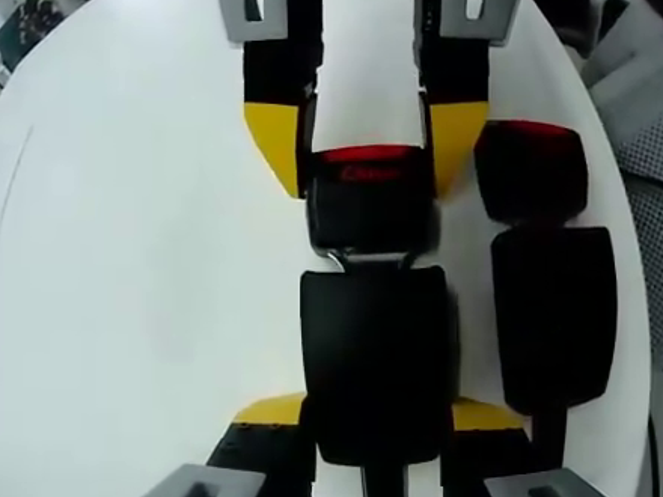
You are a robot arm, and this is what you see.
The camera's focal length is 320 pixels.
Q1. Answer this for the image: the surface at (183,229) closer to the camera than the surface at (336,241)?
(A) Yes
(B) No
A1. B

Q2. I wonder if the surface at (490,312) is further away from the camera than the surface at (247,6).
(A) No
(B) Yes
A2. B

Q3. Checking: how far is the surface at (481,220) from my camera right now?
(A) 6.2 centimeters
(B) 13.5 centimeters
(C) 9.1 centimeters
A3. B

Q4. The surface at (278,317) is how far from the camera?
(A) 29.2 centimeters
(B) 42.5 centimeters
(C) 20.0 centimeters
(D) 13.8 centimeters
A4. D

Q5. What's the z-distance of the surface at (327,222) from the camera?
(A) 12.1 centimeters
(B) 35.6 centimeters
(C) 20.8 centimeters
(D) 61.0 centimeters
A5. A

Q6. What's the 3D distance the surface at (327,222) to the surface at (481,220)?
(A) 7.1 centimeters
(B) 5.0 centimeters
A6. A

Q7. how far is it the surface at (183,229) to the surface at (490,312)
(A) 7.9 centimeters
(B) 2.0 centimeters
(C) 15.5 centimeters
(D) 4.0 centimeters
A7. C

